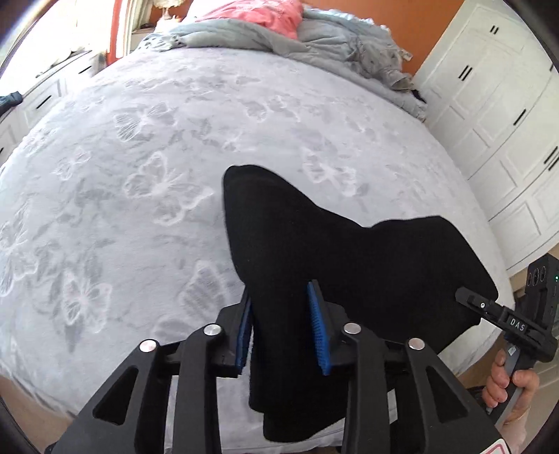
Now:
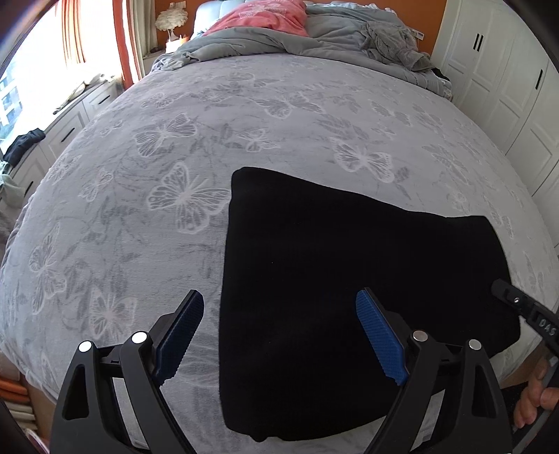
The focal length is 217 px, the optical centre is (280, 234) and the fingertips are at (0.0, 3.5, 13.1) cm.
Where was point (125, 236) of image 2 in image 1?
[100, 221]
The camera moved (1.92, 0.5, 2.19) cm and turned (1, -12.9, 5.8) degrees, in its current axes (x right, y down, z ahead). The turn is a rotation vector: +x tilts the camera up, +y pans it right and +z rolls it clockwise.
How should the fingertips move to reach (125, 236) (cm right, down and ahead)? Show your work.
Match in image 1: (100, 221)
Lens distortion: too large to triangulate
Depth by eye ~ 20.4 cm
Right of the camera ~ -18.0 cm
Down from the camera ~ 0.3 cm
Offset = (right, down, depth) - fingertips = (-18.0, 0.3, 20.4) - (0.0, 3.5, 13.1) = (-18.0, -3.2, 7.3) cm
Is that point where the fingertips would close? no
